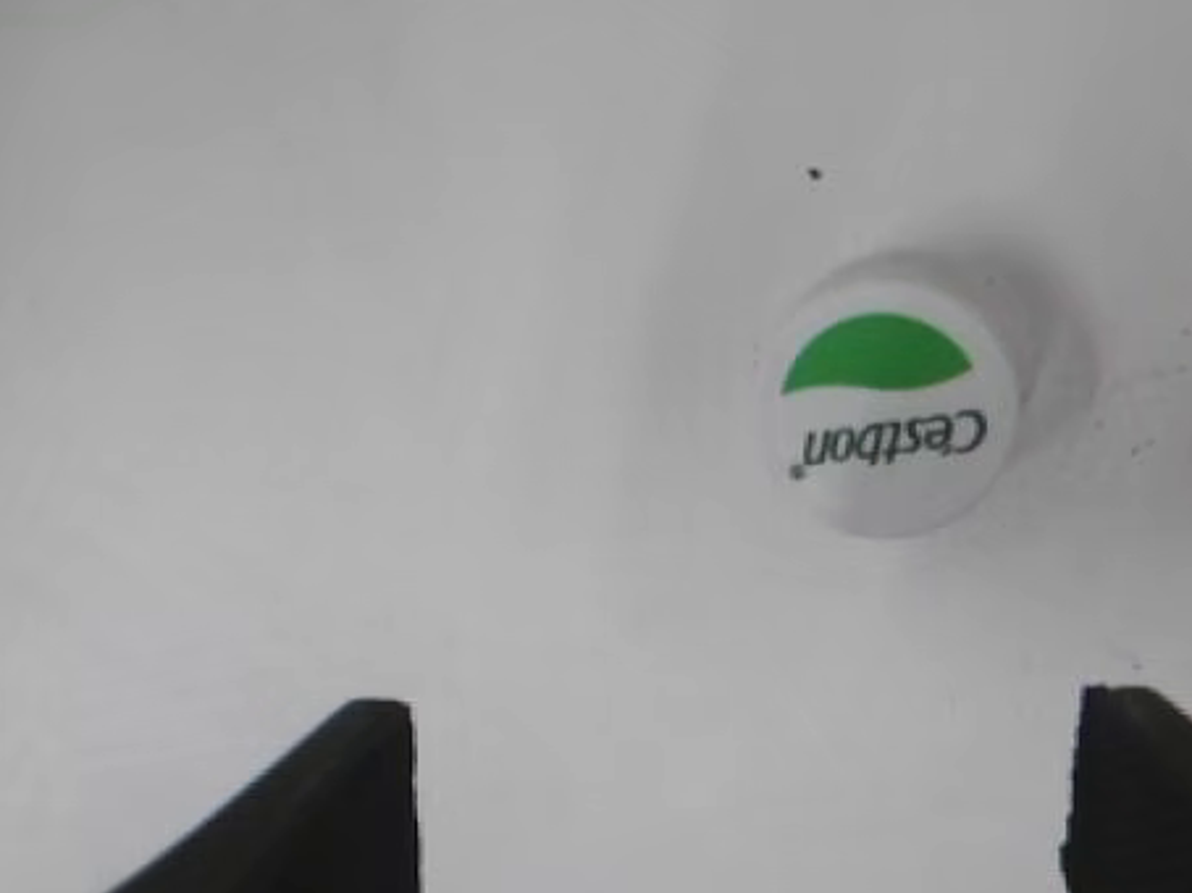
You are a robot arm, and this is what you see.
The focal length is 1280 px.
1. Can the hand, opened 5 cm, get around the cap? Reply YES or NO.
YES
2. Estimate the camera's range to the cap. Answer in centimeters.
~14.7 cm
